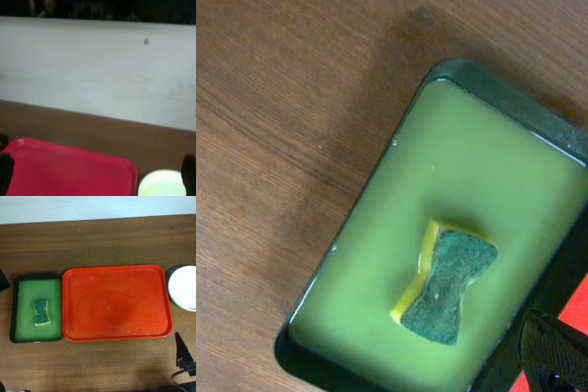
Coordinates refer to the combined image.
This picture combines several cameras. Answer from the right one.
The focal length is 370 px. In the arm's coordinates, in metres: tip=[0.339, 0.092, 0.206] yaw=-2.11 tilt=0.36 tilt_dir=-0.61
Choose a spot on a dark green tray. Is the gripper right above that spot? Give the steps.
Dark green tray: at (488, 168)
Going straight down, the gripper lands at: (334, 217)
Offset right in the picture: about 0.129 m
Offset up in the picture: about 0.042 m
Picture right, in the arm's axes = (cos(yaw), sin(yaw)) = (cos(-2.11), sin(-2.11)) = (-0.513, -0.858)
Picture up, in the arm's axes = (-sin(yaw), cos(yaw)) = (0.858, -0.513)
Move = offset right * picture right + offset up * picture up = 0.129 * (-0.513, -0.858) + 0.042 * (0.858, -0.513) = (-0.030, -0.132) m
Target = tip + move = (0.339, 0.092) + (-0.030, -0.132) = (0.309, -0.040) m
Length of the move = sqrt((-0.030)^2 + (-0.132)^2) = 0.135 m
Lined up (within 0.02 m)? 0.135 >= 0.02, so no
